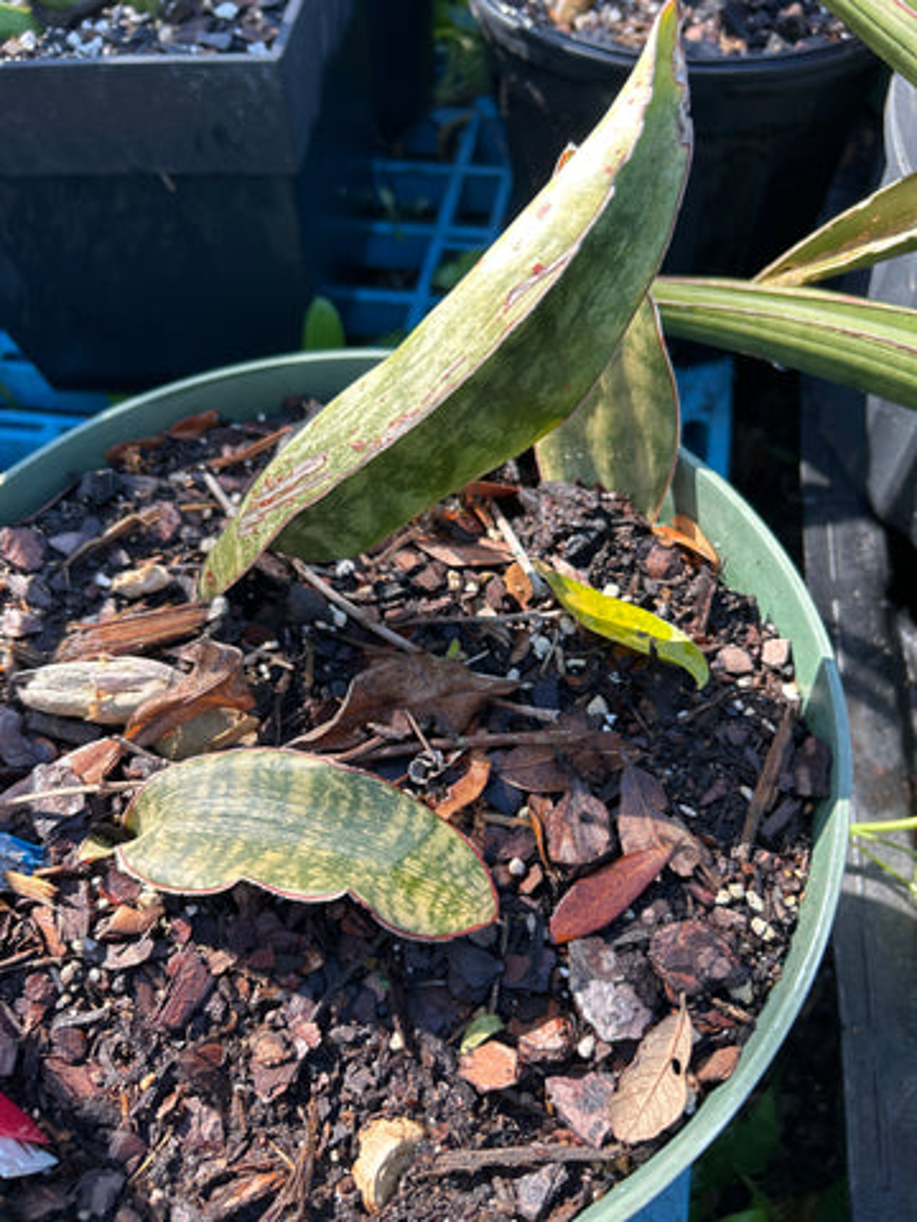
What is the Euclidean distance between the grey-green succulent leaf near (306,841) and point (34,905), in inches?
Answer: ~4.0 inches
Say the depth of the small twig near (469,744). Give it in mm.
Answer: ~501 millimeters
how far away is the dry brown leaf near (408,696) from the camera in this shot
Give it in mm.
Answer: ~505 millimeters
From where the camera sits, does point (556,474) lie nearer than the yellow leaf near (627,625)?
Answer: no
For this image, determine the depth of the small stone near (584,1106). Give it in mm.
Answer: ~460 millimeters
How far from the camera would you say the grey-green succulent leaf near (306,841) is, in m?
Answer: ~0.450 meters
